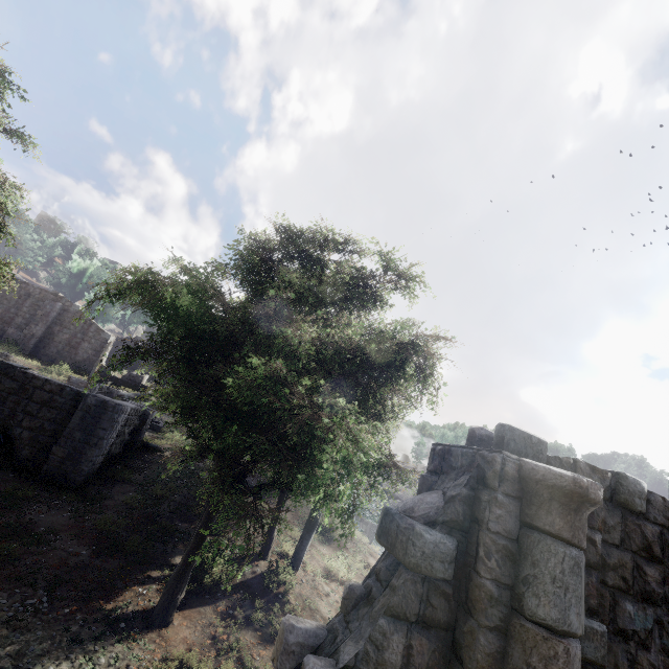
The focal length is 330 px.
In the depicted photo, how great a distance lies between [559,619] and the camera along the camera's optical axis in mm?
2730

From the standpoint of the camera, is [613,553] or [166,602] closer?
[613,553]

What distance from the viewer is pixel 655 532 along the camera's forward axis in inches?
152

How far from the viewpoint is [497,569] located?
2.99 m

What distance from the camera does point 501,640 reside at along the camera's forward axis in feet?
9.34

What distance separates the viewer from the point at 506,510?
3156 millimetres

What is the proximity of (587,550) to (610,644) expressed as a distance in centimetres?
108

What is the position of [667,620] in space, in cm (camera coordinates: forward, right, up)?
(361, 359, -309)

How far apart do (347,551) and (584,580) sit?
13.8 metres

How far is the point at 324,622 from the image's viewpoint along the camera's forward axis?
31.0 feet

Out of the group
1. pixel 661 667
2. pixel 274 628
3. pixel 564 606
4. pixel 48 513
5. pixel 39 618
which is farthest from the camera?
pixel 48 513

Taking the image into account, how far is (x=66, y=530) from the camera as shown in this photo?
377 inches

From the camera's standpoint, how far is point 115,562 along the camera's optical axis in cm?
901

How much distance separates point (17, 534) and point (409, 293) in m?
12.0

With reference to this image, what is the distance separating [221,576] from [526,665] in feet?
31.5

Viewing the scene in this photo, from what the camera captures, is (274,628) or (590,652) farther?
(274,628)

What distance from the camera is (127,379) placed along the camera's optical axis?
30.8 m

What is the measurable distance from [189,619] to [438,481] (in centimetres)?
808

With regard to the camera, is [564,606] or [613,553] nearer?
[564,606]

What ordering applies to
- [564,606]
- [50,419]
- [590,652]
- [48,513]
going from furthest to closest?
[50,419]
[48,513]
[590,652]
[564,606]

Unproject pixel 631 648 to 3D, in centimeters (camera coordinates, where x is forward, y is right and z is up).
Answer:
(343, 305, -322)

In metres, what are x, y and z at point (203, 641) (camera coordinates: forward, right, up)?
(7.62, -2.99, -6.99)

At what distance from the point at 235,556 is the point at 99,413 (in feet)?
23.9
